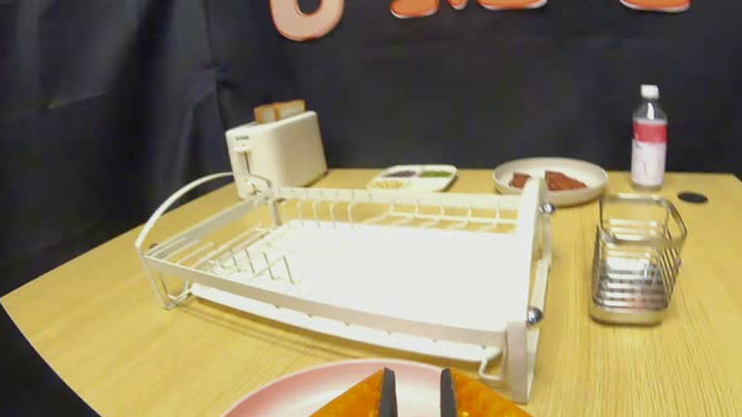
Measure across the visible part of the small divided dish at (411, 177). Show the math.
Real size ~ 15.4 cm
Edge pixels: (371, 179), (454, 179)
Apparent size = 454 - 371 = 83 px
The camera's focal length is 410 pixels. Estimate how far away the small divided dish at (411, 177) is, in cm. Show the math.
Depth = focal length * real size / apparent size = 410 * 15.4 / 83 = 76.1 cm
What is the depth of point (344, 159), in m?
0.999
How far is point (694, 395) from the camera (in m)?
0.202
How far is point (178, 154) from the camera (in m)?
1.009
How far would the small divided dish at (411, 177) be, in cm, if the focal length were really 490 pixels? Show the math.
Depth = focal length * real size / apparent size = 490 * 15.4 / 83 = 90.9 cm
